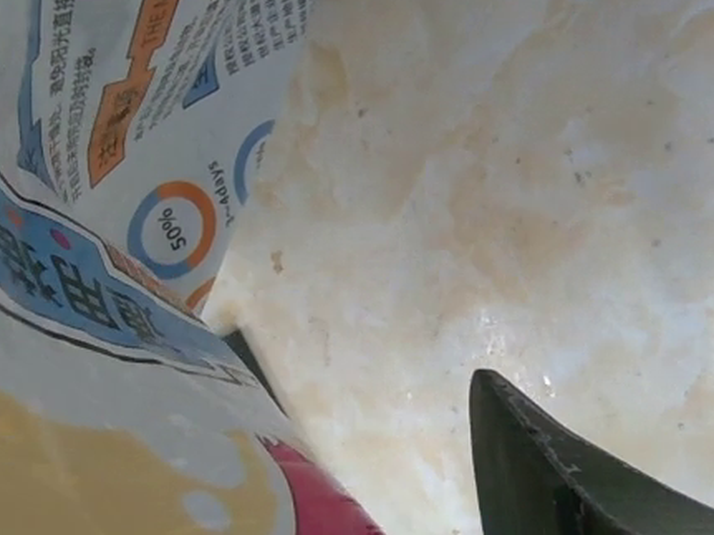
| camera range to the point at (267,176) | 10 in |
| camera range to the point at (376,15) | 9 in |
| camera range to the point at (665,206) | 7 in |
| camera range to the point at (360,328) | 10 in |
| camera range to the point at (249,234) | 11 in |
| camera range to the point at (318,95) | 9 in |
